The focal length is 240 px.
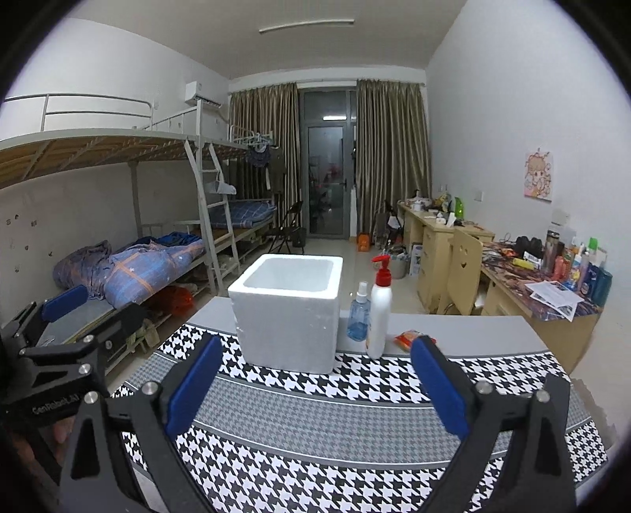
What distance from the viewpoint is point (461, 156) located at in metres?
2.112

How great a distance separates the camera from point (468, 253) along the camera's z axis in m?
1.019

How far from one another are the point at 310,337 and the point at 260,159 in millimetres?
2874

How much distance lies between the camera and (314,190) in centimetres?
389.7

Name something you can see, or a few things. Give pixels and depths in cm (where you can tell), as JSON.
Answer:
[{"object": "houndstooth mat", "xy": [315, 414], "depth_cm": 31.9}, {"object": "orange packet", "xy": [410, 338]}, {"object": "worktop", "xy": [473, 336], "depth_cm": 46.4}, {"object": "white foam box", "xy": [290, 315], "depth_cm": 35.9}]

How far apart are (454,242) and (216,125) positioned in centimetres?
383.3

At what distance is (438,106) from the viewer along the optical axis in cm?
249.7

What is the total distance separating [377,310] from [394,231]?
2859mm

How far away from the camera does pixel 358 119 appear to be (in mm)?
3197

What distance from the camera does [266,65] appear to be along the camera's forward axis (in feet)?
9.324

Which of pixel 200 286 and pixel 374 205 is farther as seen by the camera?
pixel 374 205

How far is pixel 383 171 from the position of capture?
3405mm

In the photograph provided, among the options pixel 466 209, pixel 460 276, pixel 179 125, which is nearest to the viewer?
pixel 460 276

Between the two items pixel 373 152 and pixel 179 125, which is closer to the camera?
pixel 179 125

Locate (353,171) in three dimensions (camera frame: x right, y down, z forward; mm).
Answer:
(613, -1566, 3644)

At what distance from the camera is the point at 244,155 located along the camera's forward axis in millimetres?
3094

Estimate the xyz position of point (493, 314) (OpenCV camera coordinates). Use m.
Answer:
(0.752, 0.194, 0.809)

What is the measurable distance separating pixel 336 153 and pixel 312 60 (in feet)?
5.540
